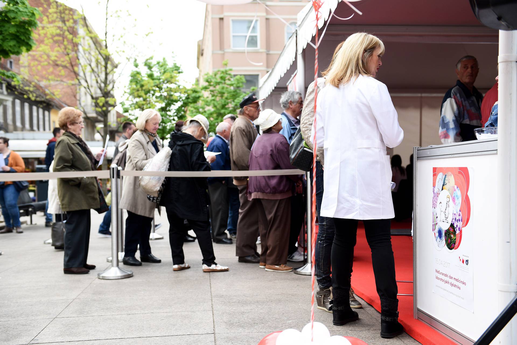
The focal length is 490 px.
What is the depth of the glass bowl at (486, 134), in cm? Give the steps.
Edges: (475, 134), (497, 131)
Actual size ≈ 13.1 cm
Size in the image = √((497 − 475)² + (134 − 131)²) = 22 px
Distance = focal length × actual size ÷ size in the image = 490 × 13.1 ÷ 22 = 291.8 cm
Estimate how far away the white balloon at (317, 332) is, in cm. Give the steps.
Edges: (301, 332), (329, 332)
Actual size ≈ 12.0 cm
Size in the image = 329 − 301 = 28 px
Distance = focal length × actual size ÷ size in the image = 490 × 12.0 ÷ 28 = 210.0 cm
